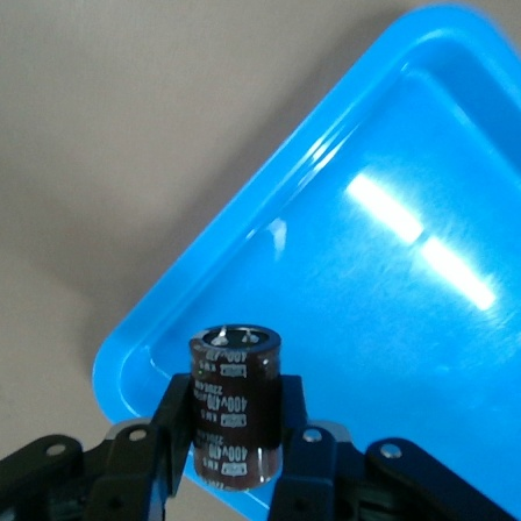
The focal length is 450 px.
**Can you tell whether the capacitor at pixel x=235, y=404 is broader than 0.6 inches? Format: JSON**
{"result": true}

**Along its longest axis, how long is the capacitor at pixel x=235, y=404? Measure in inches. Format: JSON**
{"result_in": 2.0}

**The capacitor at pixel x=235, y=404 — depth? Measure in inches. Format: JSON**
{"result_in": 5.2}

